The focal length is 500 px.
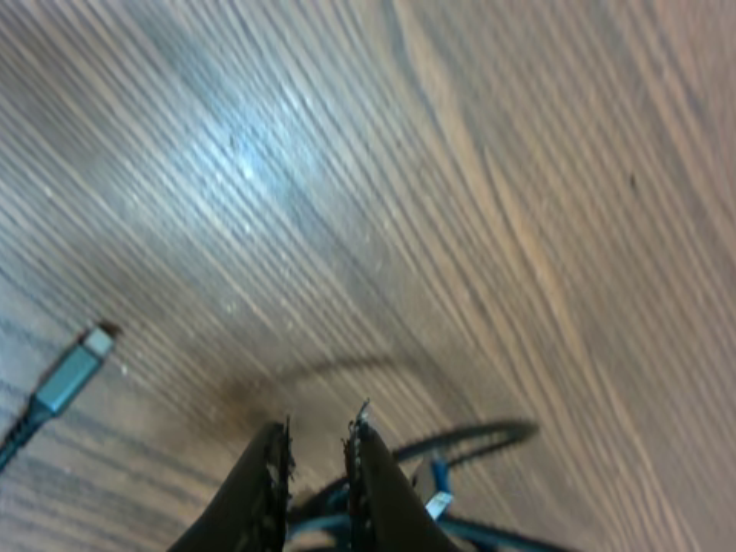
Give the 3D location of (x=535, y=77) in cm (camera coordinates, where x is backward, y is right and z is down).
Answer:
(-21.3, 6.9, -8.3)

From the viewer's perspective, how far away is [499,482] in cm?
27.1

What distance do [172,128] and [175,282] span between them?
0.167 ft

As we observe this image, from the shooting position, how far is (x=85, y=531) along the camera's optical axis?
17.2cm

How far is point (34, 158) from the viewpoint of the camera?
0.137 m

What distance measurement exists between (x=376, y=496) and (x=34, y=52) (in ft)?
0.480

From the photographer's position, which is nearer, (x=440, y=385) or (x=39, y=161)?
(x=39, y=161)

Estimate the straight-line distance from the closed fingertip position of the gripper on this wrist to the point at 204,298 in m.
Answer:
0.094

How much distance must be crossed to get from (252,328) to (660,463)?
30.0 centimetres

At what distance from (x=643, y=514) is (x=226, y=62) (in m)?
0.375

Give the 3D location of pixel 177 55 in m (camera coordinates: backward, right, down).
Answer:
(-0.148, -0.059, -0.068)

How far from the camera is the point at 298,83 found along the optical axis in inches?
6.59

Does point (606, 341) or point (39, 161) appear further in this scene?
point (606, 341)

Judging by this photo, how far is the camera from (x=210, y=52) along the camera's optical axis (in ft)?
0.499

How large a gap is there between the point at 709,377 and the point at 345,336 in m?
0.270

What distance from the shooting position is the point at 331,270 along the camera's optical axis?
0.628 ft

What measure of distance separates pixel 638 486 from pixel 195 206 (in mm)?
331

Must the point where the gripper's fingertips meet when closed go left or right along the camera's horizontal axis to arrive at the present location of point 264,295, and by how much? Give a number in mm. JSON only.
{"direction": "left", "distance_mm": 29}

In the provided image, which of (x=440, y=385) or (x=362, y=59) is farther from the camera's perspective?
(x=440, y=385)

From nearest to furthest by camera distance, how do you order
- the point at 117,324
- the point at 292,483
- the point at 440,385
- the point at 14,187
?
the point at 14,187, the point at 117,324, the point at 292,483, the point at 440,385

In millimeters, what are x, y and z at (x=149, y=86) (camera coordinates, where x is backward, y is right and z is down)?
(-146, -67, -58)

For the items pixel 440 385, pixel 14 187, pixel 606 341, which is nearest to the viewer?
pixel 14 187

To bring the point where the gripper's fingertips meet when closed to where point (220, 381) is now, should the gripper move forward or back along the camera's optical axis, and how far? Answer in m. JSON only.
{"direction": "forward", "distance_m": 0.087}

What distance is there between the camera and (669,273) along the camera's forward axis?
290 mm

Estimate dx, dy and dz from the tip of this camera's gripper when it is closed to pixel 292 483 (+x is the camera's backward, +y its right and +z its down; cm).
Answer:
(-11.4, -2.3, 5.4)

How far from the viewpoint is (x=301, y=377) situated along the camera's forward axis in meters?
0.198

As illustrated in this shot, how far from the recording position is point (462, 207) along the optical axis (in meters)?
0.213
